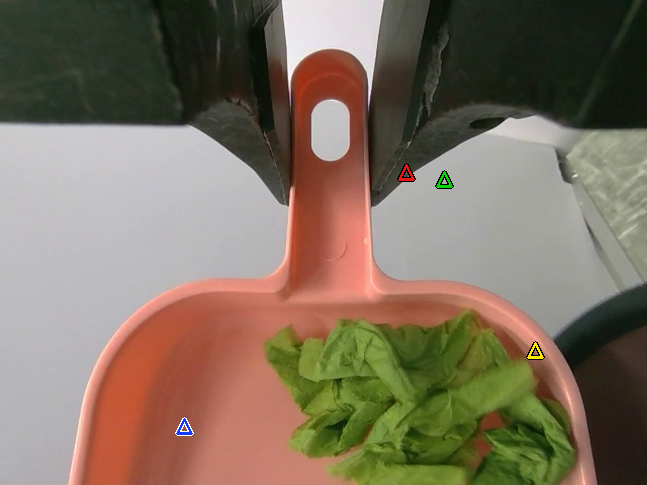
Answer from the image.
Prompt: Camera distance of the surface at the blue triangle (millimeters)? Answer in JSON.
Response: {"value_mm": 135}

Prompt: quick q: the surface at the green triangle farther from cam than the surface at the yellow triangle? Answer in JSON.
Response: {"value": true}

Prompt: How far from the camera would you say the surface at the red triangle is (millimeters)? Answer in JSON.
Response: {"value_mm": 108}

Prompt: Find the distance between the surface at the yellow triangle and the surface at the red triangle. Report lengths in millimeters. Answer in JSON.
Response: {"value_mm": 64}

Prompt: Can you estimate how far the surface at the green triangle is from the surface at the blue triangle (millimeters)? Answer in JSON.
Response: {"value_mm": 442}

